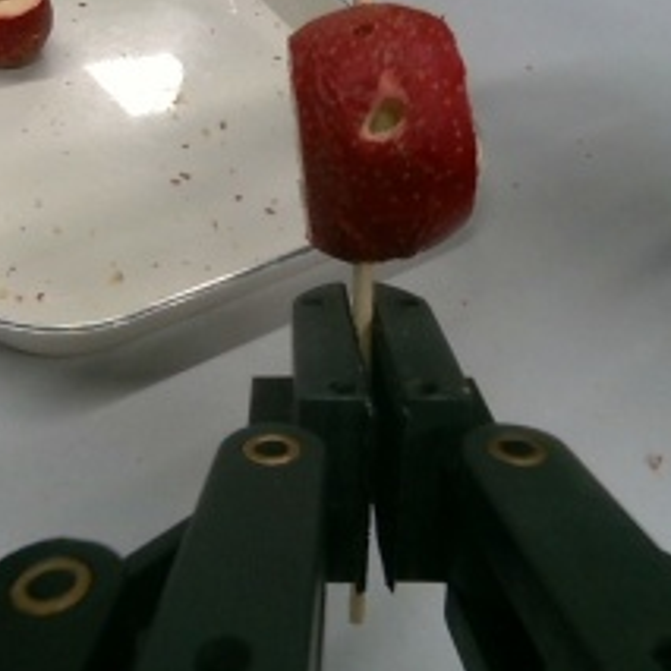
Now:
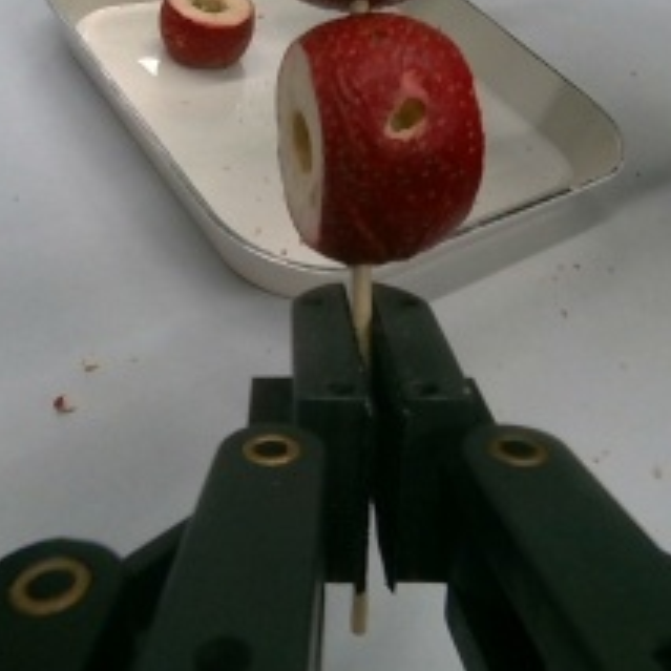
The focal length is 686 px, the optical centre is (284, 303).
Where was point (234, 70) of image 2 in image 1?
[28, 71]
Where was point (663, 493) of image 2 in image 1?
hidden
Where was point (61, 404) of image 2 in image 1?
out of view
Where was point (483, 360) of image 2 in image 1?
hidden
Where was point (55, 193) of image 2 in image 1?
out of view
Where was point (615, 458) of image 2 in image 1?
hidden
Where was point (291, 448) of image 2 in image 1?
on the gripper
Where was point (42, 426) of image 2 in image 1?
out of view
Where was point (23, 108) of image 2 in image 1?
out of view
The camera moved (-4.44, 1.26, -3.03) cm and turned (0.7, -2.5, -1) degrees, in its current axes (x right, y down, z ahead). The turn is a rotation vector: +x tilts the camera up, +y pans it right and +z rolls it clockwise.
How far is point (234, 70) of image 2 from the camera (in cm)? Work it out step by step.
In image 1: (28, 71)
Lens distortion: small
Without the rotation = (28, 71) rotated by (-0.7, 2.5, 1) degrees = (66, 80)
Shift in x = 66 - 234 = -168 px
Pixels from centre = 66 - 284 = -218 px
Depth = (focal length · move right - pixels from centre · move ahead) / shift = (686 · (-4.44) - (-218) · (-3.03)) / (-168) = (-3045.84 - 660.54) / (-168) = -3706.38 / (-168) = 22.1 cm
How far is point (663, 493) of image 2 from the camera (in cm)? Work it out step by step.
In image 1: hidden, so can't triangulate
Depth by eye ≈ 15.8 cm
